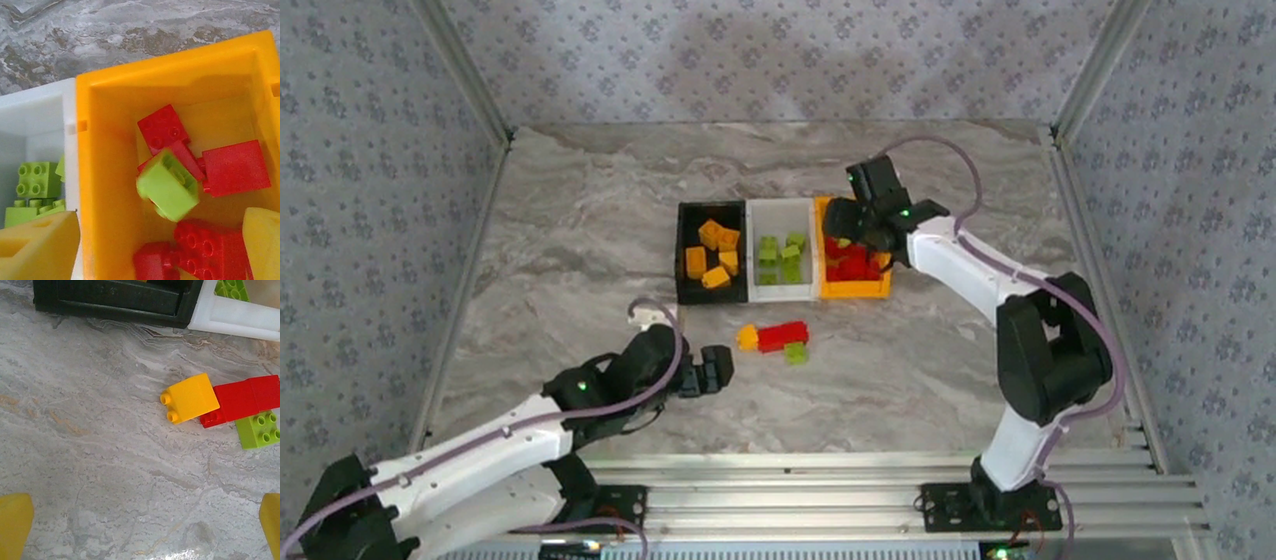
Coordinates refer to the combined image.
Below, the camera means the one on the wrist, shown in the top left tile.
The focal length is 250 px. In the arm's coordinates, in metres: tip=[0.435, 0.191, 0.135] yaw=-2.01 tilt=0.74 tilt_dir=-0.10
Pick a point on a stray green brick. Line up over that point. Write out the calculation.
Stray green brick: at (169, 185)
Going straight down, the gripper lands at: (187, 209)
Offset right in the picture ≈ -0.009 m
Offset up in the picture ≈ 0.014 m
Picture right, in the arm's axes = (cos(yaw), sin(yaw)) = (cos(-2.01), sin(-2.01)) = (-0.425, -0.905)
Picture up, in the arm's axes = (-sin(yaw), cos(yaw)) = (0.905, -0.425)
Move = offset right · picture right + offset up · picture up = -0.009 · (-0.425, -0.905) + 0.014 · (0.905, -0.425) = (0.016, 0.002) m
Goal = tip + move = (0.435, 0.191) + (0.016, 0.002) = (0.451, 0.193) m
Length of the move = √(0.016² + 0.002²) = 0.016 m
Lined up already (within 0.02 m)? 0.016 < 0.02, so yes
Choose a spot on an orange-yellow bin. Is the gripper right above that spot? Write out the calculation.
Orange-yellow bin: at (170, 69)
Going straight down, the gripper lands at: (187, 209)
Offset right in the picture ≈ -0.003 m
Offset up in the picture ≈ 0.080 m
Picture right, in the arm's axes = (cos(yaw), sin(yaw)) = (cos(-2.01), sin(-2.01)) = (-0.425, -0.905)
Picture up, in the arm's axes = (-sin(yaw), cos(yaw)) = (0.905, -0.425)
Move = offset right · picture right + offset up · picture up = -0.003 · (-0.425, -0.905) + 0.080 · (0.905, -0.425) = (0.074, -0.031) m
Goal = tip + move = (0.435, 0.191) + (0.074, -0.031) = (0.509, 0.160) m
Length of the move = √(0.074² + (-0.031)²) = 0.080 m
Lined up (within 0.02 m)? 0.080 ≥ 0.02, so no
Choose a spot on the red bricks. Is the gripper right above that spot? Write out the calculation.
Red bricks: at (236, 167)
Going straight down, the gripper lands at: (187, 209)
Offset right in the picture ≈ 0.029 m
Offset up in the picture ≈ 0.025 m
Picture right, in the arm's axes = (cos(yaw), sin(yaw)) = (cos(-2.01), sin(-2.01)) = (-0.425, -0.905)
Picture up, in the arm's axes = (-sin(yaw), cos(yaw)) = (0.905, -0.425)
Move = offset right · picture right + offset up · picture up = 0.029 · (-0.425, -0.905) + 0.025 · (0.905, -0.425) = (0.010, -0.037) m
Goal = tip + move = (0.435, 0.191) + (0.010, -0.037) = (0.445, 0.154) m
Length of the move = √(0.010² + (-0.037)²) = 0.038 m
Lined up (within 0.02 m)? 0.038 ≥ 0.02, so no
